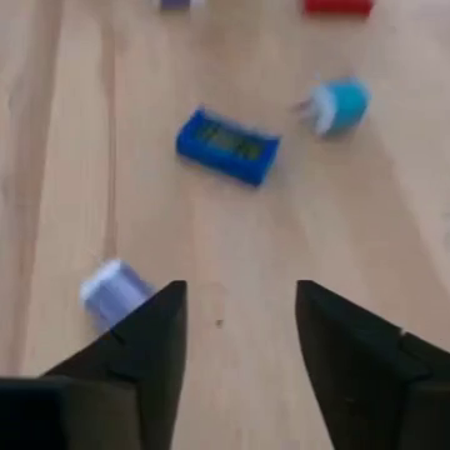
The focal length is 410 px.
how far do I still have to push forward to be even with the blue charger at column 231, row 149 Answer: 17.1 cm more.
